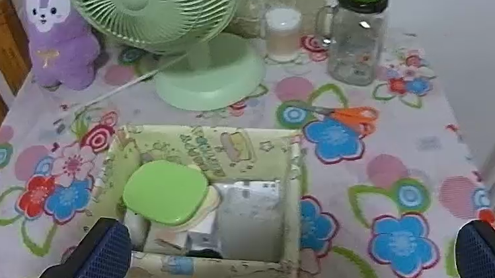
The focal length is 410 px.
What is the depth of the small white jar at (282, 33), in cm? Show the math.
Real size: about 8.6 cm
Edges: (282, 7), (282, 61)
Size in pixels = 61 - 7 = 54 px
Depth = focal length * real size / size in pixels = 410 * 8.6 / 54 = 65.3 cm
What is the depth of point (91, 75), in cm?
61.1
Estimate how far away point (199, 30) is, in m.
0.454
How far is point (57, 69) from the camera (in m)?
0.574
